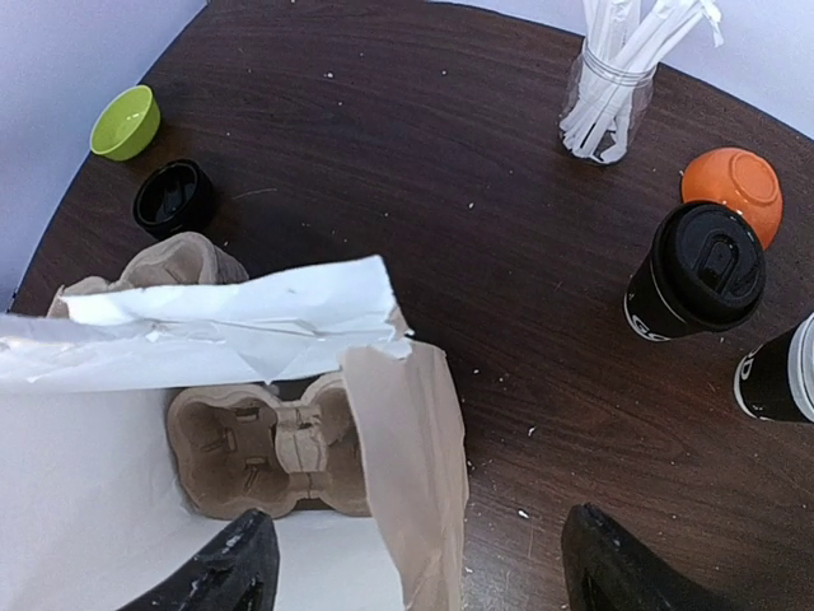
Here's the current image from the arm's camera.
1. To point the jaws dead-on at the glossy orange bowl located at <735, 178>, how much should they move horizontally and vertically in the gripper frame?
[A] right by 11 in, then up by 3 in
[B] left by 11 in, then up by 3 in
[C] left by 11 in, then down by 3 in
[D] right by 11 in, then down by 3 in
A
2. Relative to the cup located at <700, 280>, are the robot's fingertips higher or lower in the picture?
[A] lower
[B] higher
A
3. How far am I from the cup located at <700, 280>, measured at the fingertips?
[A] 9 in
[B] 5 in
A
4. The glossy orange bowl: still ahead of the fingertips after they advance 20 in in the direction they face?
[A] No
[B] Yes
A
